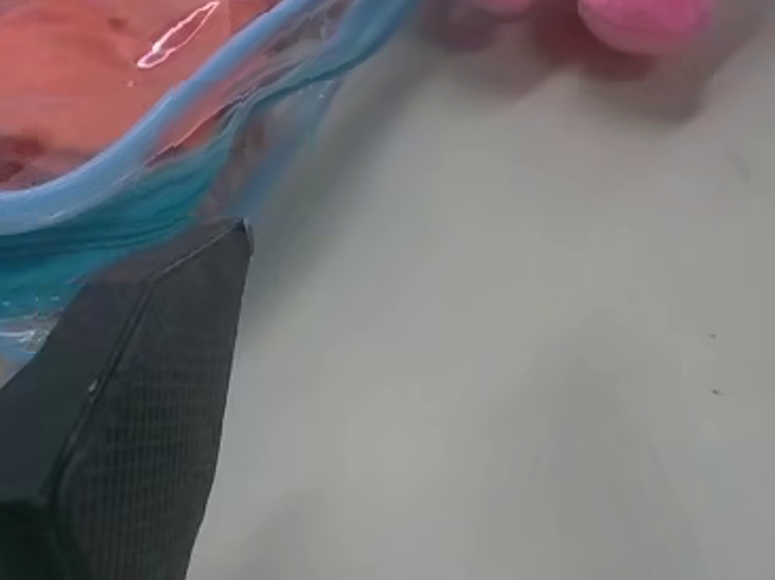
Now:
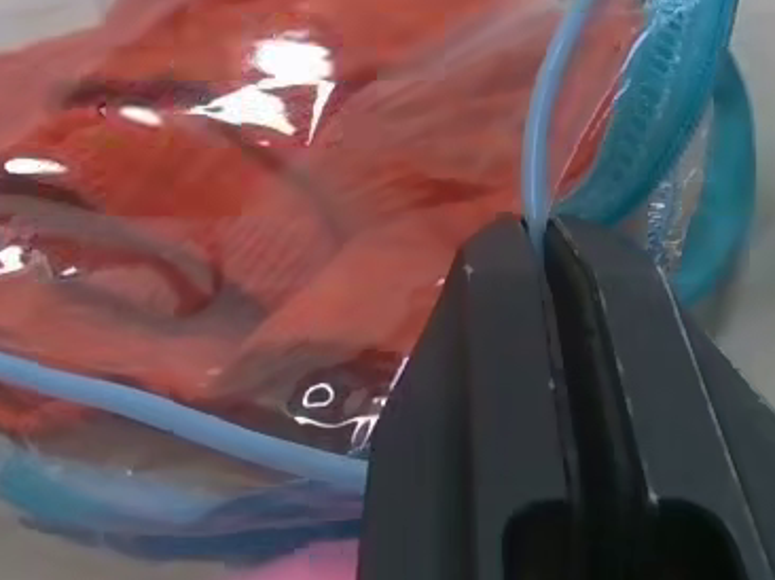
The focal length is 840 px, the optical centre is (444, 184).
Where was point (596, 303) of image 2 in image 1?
on the gripper
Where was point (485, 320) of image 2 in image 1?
on the gripper
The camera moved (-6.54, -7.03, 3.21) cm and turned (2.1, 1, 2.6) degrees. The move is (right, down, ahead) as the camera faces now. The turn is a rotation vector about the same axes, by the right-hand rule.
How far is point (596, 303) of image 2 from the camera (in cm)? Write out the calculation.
In image 1: it moves with the camera, so can't triangulate
Depth ≈ 7.2 cm
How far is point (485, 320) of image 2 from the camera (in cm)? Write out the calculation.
In image 1: it moves with the camera, so can't triangulate
Depth ≈ 6.8 cm
